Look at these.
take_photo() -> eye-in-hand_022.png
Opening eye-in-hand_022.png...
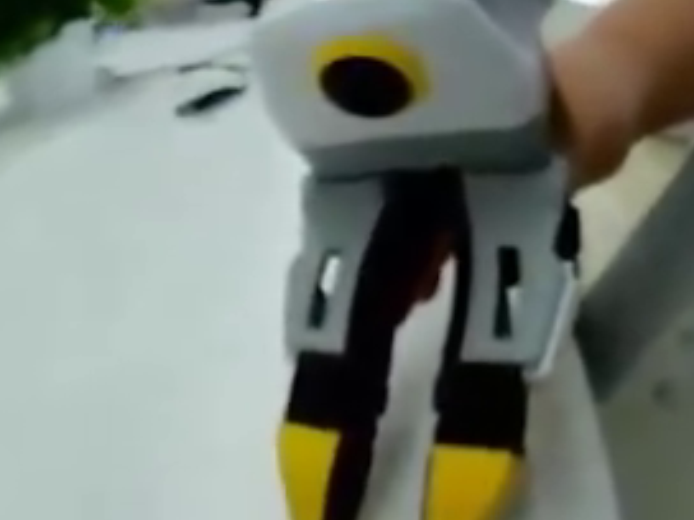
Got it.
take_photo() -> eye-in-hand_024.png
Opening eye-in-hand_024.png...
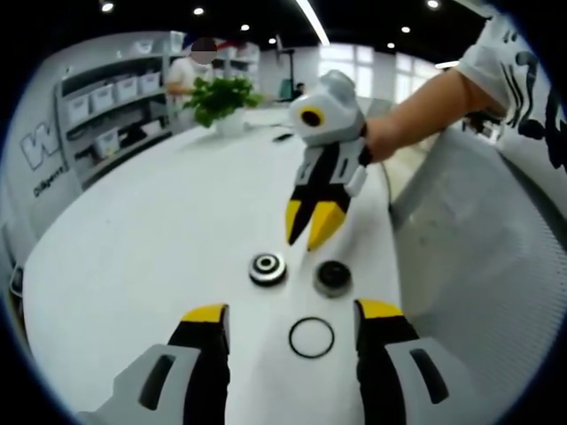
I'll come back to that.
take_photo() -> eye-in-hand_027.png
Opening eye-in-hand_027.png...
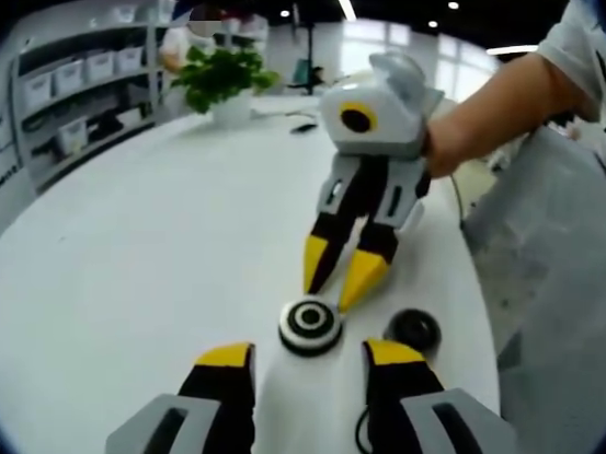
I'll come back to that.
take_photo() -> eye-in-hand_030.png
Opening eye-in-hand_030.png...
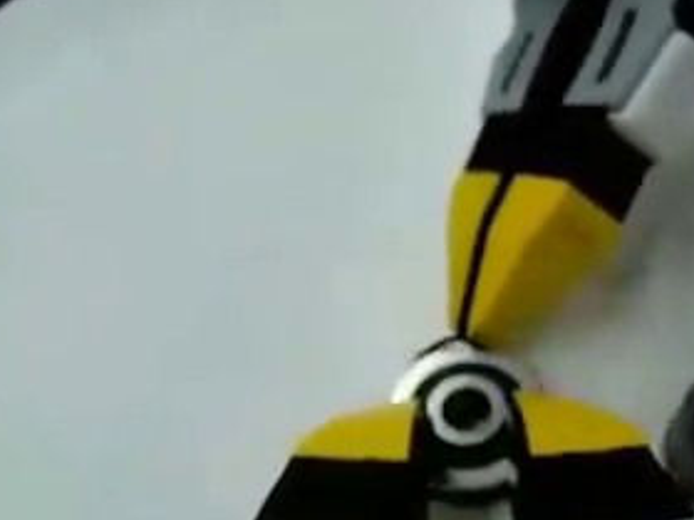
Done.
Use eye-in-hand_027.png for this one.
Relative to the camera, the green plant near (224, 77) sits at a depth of 57.5 cm.
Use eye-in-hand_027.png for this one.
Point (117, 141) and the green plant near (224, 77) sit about 212.7 cm from each other.
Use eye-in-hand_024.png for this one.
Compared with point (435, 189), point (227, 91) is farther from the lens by 38.2 cm.
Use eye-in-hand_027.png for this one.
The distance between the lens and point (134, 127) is 169.3 cm.
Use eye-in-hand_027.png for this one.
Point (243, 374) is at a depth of 7.6 cm.
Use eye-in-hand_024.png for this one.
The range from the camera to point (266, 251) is 24.4 cm.
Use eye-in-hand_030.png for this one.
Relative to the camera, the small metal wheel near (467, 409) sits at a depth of 12.9 cm.
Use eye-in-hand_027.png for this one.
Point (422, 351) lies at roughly 12.2 cm from the camera.
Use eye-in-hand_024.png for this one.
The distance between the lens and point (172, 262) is 22.5 cm.
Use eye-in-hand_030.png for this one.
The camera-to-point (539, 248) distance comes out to 13.1 cm.
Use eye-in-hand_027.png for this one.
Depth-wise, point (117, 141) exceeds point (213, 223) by 149.1 cm.
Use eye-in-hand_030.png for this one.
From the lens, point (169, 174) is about 26.0 cm away.
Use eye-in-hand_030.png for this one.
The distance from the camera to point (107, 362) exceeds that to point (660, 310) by 4.0 cm.
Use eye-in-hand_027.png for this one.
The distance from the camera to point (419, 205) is 15.2 cm.
